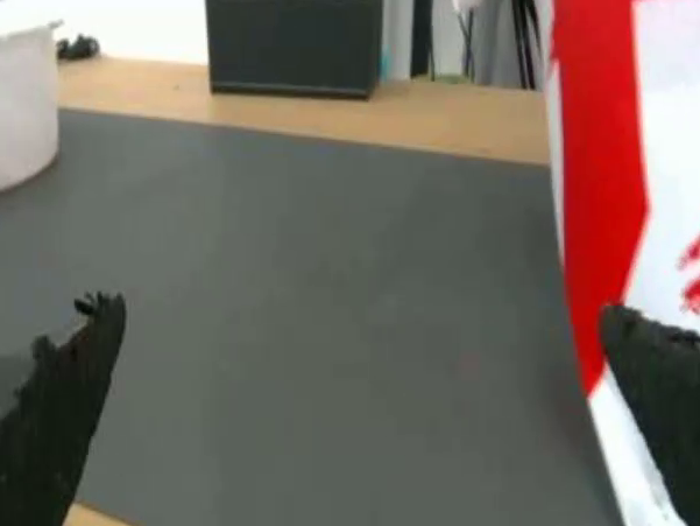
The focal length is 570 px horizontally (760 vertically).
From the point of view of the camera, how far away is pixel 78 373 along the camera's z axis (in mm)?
108

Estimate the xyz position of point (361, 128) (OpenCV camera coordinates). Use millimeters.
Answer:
(11, -107, 627)

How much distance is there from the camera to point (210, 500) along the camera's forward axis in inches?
9.16

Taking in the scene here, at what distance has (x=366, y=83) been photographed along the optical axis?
2.304 ft

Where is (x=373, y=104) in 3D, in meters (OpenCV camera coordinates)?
(0.026, -0.142, 0.704)

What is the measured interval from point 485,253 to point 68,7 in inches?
33.51

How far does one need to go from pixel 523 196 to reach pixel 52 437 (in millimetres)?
447

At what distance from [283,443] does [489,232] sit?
23.8 cm

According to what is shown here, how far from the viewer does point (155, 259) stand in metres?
0.388

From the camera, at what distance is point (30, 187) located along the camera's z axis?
477mm

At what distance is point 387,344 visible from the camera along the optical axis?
12.77 inches

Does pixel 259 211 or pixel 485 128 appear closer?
pixel 259 211

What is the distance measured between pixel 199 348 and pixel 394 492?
13.2cm

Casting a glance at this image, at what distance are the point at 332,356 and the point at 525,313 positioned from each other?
12.5 cm

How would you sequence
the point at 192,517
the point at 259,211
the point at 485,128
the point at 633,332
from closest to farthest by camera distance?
the point at 633,332 < the point at 192,517 < the point at 259,211 < the point at 485,128

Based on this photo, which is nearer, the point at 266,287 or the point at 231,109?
the point at 266,287

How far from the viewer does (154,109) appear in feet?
2.219

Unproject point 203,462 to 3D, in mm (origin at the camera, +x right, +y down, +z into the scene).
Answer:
(-66, 67, 249)

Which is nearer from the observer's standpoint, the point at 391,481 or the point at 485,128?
the point at 391,481

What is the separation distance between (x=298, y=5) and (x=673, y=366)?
2.092 ft

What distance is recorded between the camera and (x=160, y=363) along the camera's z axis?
302mm

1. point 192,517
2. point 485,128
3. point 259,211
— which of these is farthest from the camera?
point 485,128

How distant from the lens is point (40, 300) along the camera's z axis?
343mm
